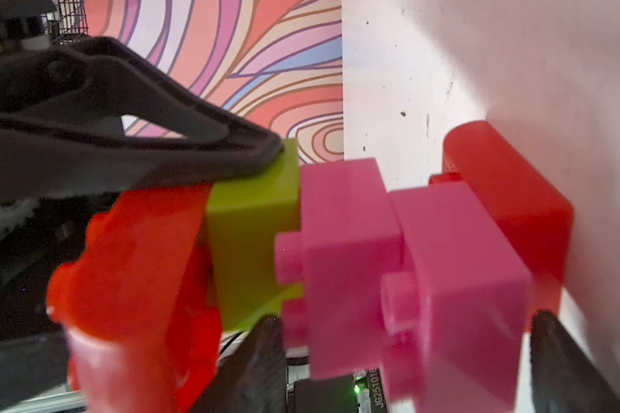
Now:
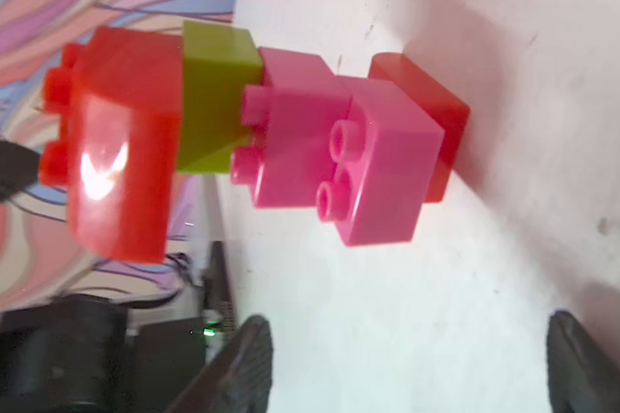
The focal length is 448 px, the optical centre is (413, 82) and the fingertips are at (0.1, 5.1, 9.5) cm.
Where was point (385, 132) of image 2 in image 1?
[440, 296]
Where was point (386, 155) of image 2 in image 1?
[447, 326]
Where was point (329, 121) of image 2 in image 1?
[378, 271]
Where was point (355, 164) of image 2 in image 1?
[416, 330]
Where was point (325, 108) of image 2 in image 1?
[373, 251]
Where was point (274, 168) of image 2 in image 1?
[325, 332]
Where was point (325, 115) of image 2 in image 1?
[374, 260]
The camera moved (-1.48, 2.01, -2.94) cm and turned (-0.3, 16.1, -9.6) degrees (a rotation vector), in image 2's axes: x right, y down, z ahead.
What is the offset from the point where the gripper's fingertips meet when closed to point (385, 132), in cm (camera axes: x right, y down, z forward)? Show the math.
Match in image 1: (440, 296)
Lens distortion: small
Without the rotation = (440, 296) rotated by (0.3, -16.1, 9.6) degrees = (275, 291)
Shift in y = 291 - 132 = 159 px
Pixels from centre = 291 - 82 = 209 px
Depth = (focal length * move down - pixels from centre * move ahead) / shift = (448 * 2.01 - 209 * (-2.94)) / 159 = (900.48 - (-614.46)) / 159 = 1514.94 / 159 = 9.5 cm
Right of the camera = (x - centre x) * depth / focal length = (385 - 413) * 9.5 / 448 = -0.6 cm
Down from the camera = (y - centre y) * depth / focal length = (132 - 82) * 9.5 / 448 = 1.1 cm
From the fingertips = (right, down, depth) - fingertips = (-0.6, 1.1, 9.5) - (0.1, 5.1, 9.5) = (-0.7, -4.0, 0.0) cm
If I closed now, would that point be between the fingertips? no
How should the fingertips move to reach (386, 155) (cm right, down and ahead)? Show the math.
Match in image 1: (447, 326)
Lens distortion: small
Without the rotation = (447, 326) rotated by (0.3, -16.1, 9.6) degrees = (278, 322)
Shift in y = 322 - 155 = 167 px
Pixels from centre = 322 - 82 = 240 px
Depth = (focal length * move down - pixels from centre * move ahead) / shift = (448 * 2.01 - 240 * (-2.94)) / 167 = (900.48 - (-705.6)) / 167 = 1606.08 / 167 = 9.6 cm
Right of the camera = (x - centre x) * depth / focal length = (386 - 413) * 9.6 / 448 = -0.6 cm
Down from the camera = (y - centre y) * depth / focal length = (155 - 82) * 9.6 / 448 = 1.6 cm
From the fingertips = (right, down, depth) - fingertips = (-0.6, 1.6, 9.6) - (0.1, 5.1, 9.5) = (-0.7, -3.5, 0.1) cm
If I closed now, would that point be between the fingertips? no
